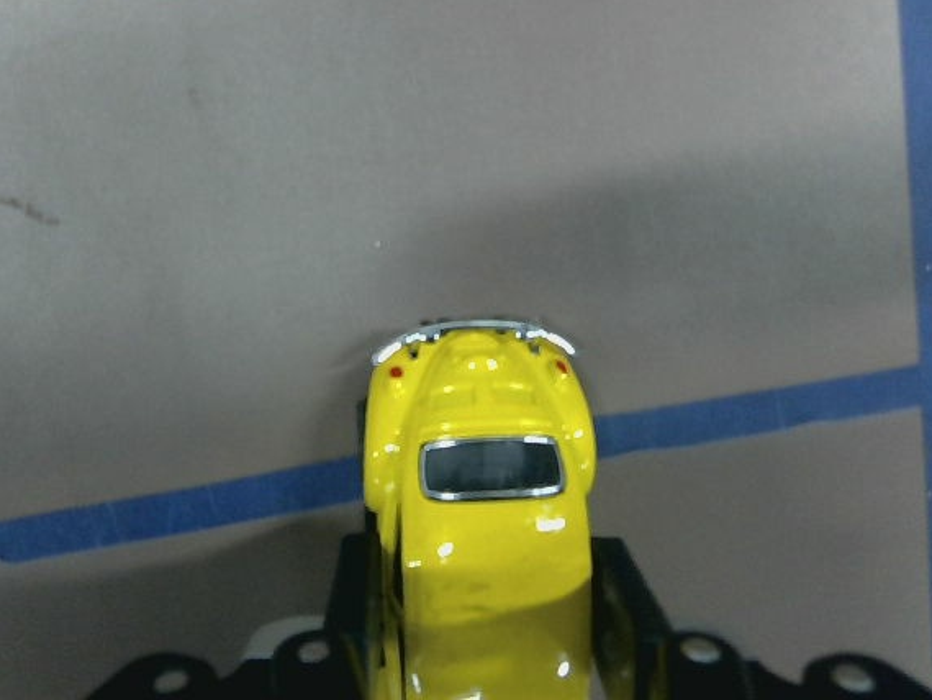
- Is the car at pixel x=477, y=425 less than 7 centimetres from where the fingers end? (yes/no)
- yes
